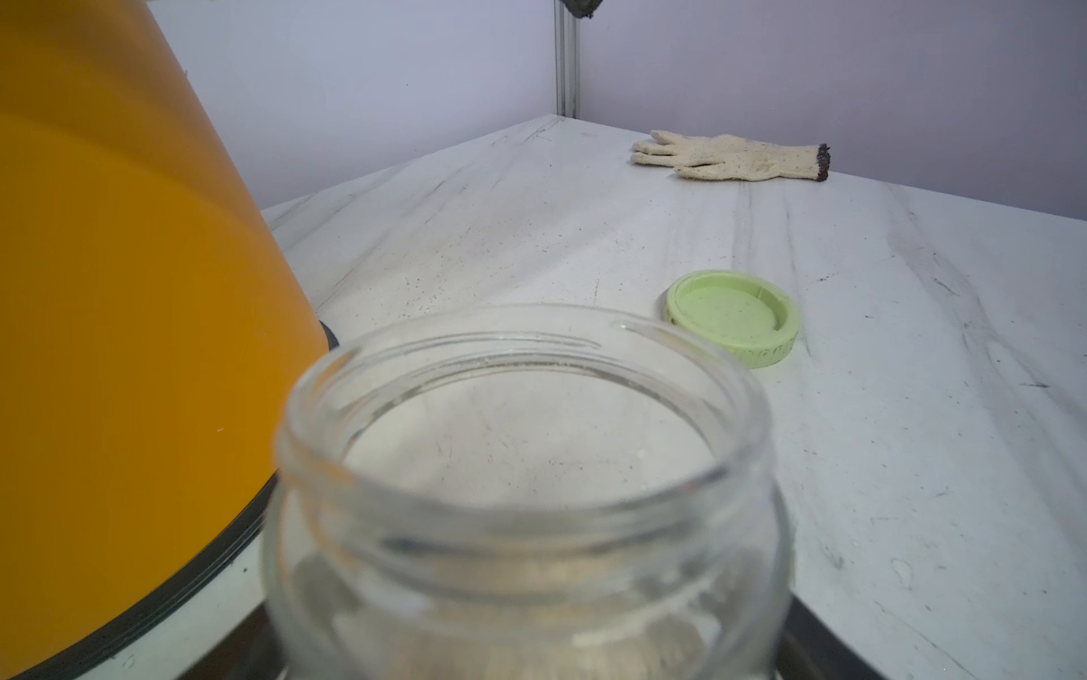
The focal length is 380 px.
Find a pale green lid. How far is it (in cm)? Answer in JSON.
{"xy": [726, 305], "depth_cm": 25.9}
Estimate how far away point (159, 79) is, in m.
0.137
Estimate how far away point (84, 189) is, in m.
0.111
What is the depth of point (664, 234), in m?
0.350
